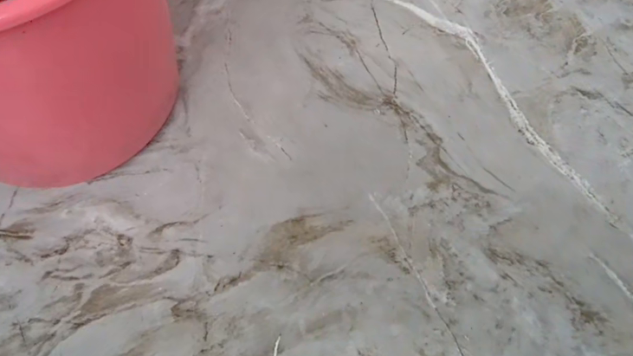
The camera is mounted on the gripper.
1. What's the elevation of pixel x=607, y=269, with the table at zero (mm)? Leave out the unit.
0
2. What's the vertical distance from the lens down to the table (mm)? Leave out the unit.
376
